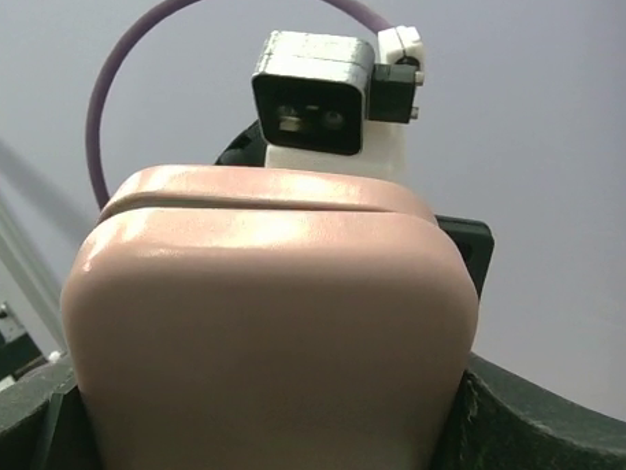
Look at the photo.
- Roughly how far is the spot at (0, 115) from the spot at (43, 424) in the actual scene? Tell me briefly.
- About 729 mm.
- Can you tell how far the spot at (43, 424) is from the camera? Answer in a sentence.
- It's 75 mm away.
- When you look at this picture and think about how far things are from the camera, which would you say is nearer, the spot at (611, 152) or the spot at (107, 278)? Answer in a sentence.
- The spot at (107, 278) is closer.
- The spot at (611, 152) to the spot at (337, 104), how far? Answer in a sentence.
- It comes to 438 mm.
